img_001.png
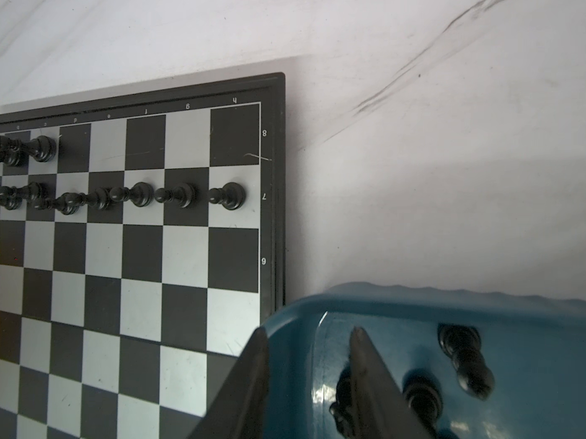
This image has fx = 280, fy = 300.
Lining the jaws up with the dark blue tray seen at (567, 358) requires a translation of 12.5 centimeters to the right and 4.2 centimeters down.
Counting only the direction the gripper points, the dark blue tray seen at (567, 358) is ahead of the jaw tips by 2.1 centimeters.
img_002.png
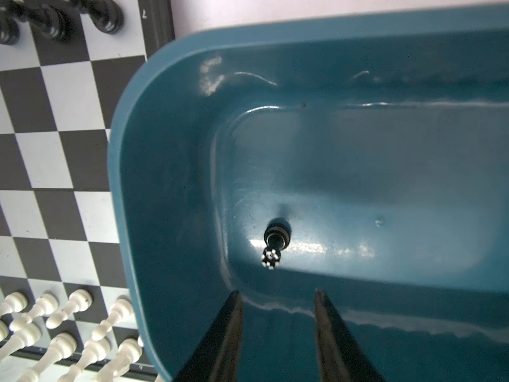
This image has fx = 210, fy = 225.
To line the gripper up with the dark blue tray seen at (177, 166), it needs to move 5.0 centimeters to the left.
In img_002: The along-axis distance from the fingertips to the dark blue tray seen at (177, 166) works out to 4.2 centimeters.
